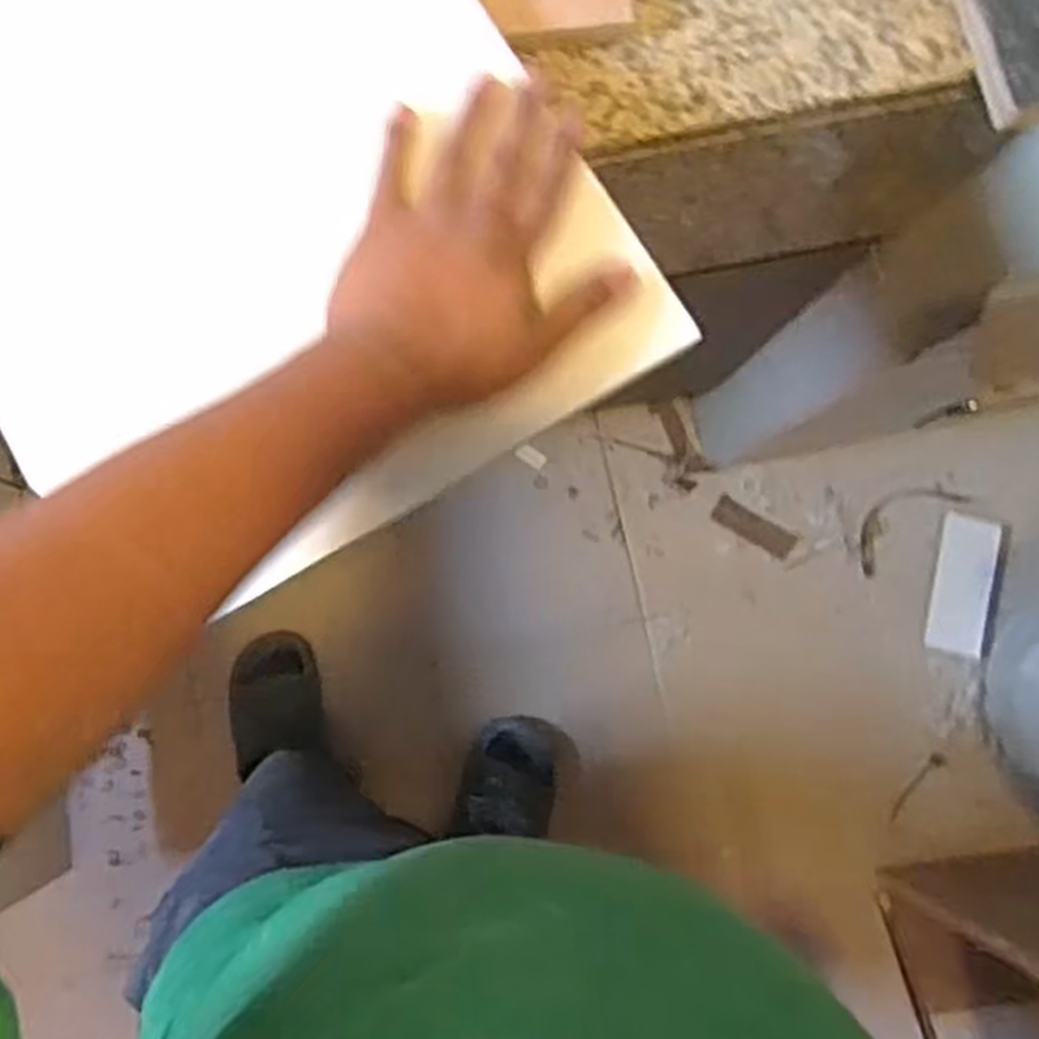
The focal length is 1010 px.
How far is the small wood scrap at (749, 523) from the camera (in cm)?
138.9
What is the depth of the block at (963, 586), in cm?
133.3
